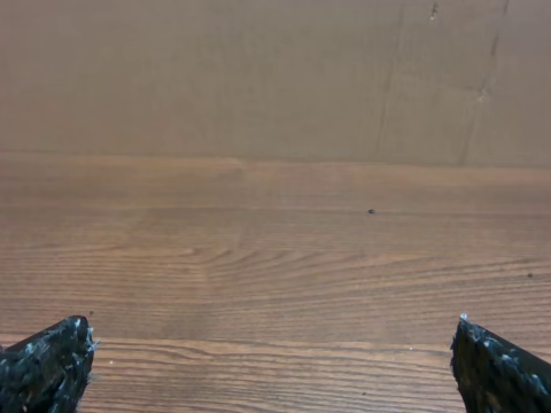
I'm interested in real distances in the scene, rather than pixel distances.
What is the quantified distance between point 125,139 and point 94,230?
0.236 m

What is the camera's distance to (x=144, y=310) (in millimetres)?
327

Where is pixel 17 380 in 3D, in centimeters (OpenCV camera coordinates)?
(-4.8, 3.2, 6.9)

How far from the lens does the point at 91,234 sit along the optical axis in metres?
0.425

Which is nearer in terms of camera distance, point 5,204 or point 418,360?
point 418,360

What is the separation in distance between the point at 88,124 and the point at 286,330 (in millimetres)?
495

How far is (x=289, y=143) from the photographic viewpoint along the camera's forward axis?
0.615m

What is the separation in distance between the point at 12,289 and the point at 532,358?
405 mm

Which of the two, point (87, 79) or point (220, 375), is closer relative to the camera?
point (220, 375)

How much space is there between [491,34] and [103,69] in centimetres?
57.5

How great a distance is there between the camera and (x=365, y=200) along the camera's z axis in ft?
1.666

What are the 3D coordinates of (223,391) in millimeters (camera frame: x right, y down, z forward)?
(-37, 130, 261)

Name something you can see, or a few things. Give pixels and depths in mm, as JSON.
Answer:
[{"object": "brown cardboard wall", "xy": [278, 69], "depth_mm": 560}]

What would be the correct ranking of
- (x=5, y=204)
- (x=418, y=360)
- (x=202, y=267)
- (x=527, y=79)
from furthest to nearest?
(x=527, y=79) → (x=5, y=204) → (x=202, y=267) → (x=418, y=360)

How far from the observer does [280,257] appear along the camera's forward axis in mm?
395

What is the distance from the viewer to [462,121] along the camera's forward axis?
0.588 m

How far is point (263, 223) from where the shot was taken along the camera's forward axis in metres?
0.454

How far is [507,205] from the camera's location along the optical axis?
0.499 meters
